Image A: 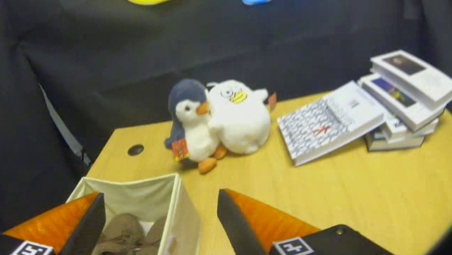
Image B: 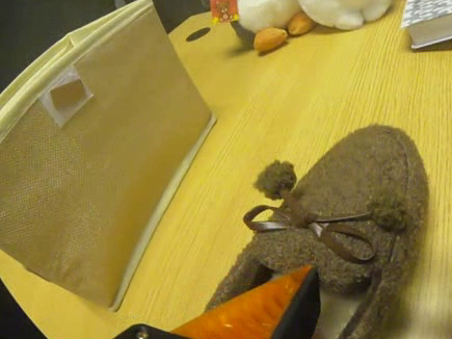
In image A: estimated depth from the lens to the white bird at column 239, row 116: 51.9cm
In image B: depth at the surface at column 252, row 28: 44.8cm
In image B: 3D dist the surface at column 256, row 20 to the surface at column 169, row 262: 36.3cm
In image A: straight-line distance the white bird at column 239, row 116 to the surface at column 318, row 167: 22.5cm
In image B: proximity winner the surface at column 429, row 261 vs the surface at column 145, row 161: the surface at column 429, row 261
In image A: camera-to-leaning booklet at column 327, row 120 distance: 52.4cm
